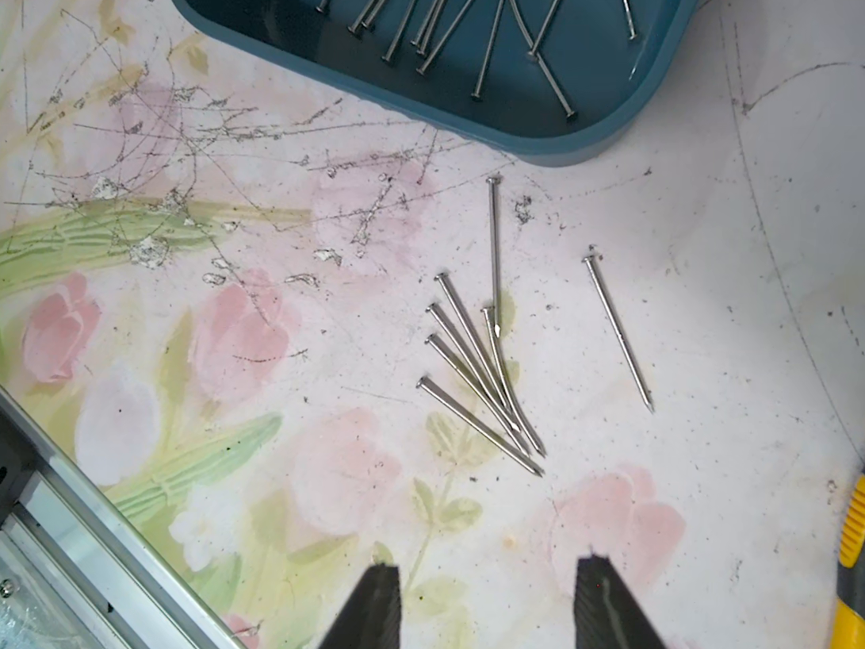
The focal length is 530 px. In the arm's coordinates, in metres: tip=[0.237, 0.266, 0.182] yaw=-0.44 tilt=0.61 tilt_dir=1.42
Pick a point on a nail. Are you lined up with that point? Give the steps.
Nail: at (587, 255)
Spot straight below the gripper: (553, 443)
Gap right in the picture ≈ 0.018 m
Gap up in the picture ≈ 0.085 m
Picture right, in the arm's axes = (cos(yaw), sin(yaw)) = (cos(-0.44), sin(-0.44)) = (0.905, -0.426)
Picture up, in the arm's axes = (-sin(yaw), cos(yaw)) = (0.426, 0.905)
Move = gap right × picture right + gap up × picture up = 0.018 × (0.905, -0.426) + 0.085 × (0.426, 0.905) = (0.052, 0.069) m
New position = tip + move = (0.237, 0.266) + (0.052, 0.069) = (0.289, 0.335) m
Length of the move = √(0.052² + 0.069²) = 0.086 m
Lined up (within 0.02 m)? 0.086 ≥ 0.02, so no
